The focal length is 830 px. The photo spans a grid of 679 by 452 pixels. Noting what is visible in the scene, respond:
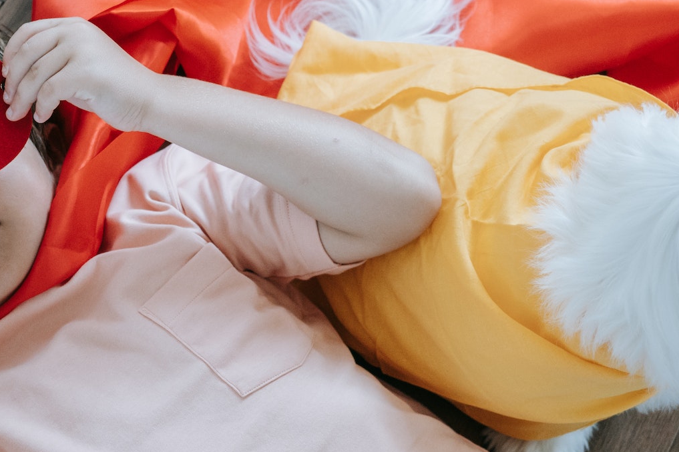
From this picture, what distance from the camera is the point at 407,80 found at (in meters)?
0.77

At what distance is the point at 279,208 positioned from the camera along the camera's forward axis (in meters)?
0.76

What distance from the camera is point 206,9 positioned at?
88 cm

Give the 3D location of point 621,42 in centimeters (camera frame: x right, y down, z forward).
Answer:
(29, -19, 86)

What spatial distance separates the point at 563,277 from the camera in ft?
2.01

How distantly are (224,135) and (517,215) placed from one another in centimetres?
25

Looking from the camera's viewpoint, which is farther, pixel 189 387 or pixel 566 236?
pixel 189 387

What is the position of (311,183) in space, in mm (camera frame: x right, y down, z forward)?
(-24, -35, 697)

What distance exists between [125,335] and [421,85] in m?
0.35

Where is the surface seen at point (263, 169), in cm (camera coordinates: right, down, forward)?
(-6, -5, 70)

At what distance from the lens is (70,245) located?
766 millimetres

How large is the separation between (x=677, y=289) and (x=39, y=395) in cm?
54

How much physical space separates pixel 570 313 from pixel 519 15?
14.6 inches

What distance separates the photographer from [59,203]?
0.77 m

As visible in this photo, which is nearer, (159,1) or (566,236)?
(566,236)

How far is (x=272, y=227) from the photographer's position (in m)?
0.76

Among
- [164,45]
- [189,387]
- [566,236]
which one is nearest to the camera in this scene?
[566,236]

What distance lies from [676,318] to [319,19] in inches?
19.2

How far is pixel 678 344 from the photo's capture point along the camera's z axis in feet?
1.97

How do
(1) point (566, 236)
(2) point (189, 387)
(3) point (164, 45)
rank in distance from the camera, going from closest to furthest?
(1) point (566, 236) < (2) point (189, 387) < (3) point (164, 45)

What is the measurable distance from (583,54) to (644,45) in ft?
0.21

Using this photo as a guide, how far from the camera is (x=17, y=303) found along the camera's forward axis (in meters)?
0.77
